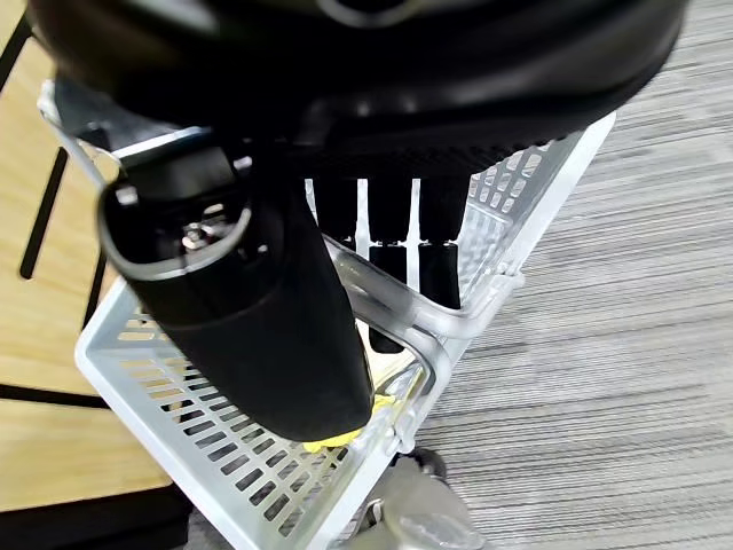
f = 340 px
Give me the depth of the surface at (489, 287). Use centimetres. 18.6 centimetres.
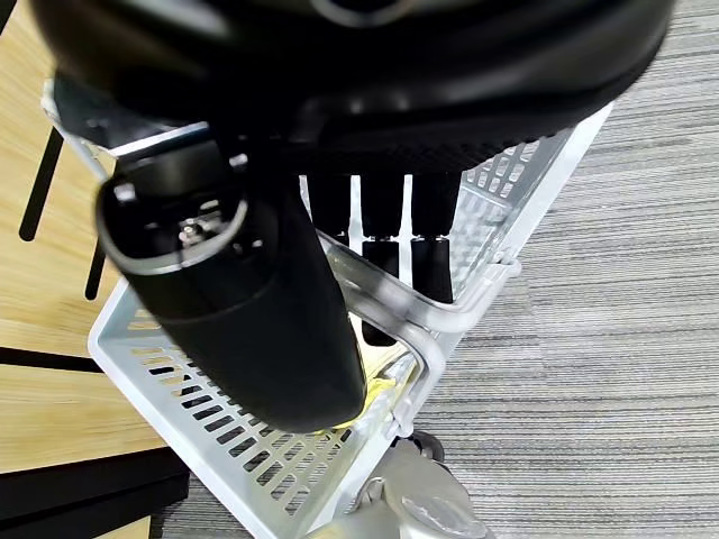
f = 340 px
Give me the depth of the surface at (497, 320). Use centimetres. 59.5 centimetres.
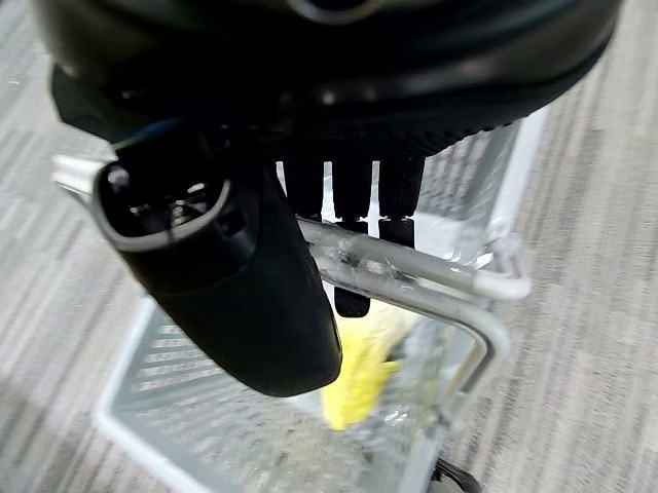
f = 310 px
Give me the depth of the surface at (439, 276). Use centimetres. 11.6 centimetres.
